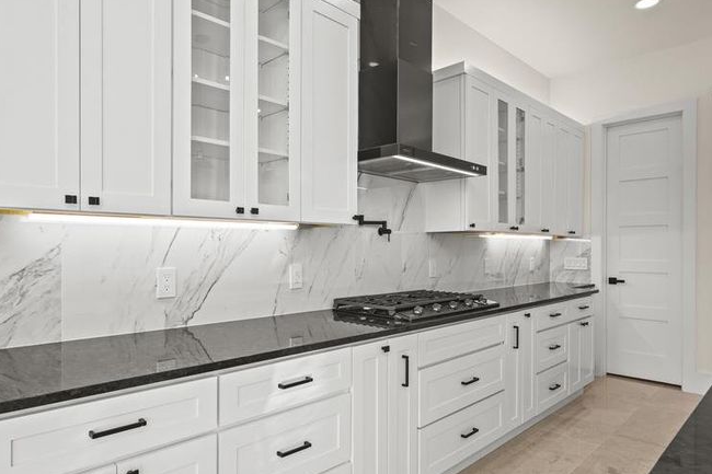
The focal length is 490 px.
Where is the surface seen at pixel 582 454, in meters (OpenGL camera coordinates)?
(1.39, -1.36, -3.10)

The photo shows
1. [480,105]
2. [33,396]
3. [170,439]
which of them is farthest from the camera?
[480,105]

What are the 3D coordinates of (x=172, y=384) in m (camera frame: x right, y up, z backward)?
(-0.55, -0.44, -1.39)

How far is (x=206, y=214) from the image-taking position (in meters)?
1.86

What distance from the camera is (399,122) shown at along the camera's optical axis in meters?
2.76

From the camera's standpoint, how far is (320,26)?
2369mm

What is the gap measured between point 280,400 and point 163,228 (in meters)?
0.89

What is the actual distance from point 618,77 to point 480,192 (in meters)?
2.64

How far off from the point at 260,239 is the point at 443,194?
5.03 feet

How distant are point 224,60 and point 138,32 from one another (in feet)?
1.21

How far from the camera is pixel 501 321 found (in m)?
3.00

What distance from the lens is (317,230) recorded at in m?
2.71

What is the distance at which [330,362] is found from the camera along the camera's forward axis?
1.89 m

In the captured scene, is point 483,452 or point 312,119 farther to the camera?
point 483,452

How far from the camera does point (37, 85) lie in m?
1.45

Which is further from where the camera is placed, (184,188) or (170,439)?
(184,188)

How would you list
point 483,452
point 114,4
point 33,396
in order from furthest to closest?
1. point 483,452
2. point 114,4
3. point 33,396

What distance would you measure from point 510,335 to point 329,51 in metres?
2.01

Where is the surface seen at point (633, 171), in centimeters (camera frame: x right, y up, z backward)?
(267, 63, -499)

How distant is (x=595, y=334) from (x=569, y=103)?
241 centimetres

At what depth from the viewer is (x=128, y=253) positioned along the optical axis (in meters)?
1.91

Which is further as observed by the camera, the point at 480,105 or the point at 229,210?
the point at 480,105

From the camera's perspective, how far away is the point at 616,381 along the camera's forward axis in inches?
192
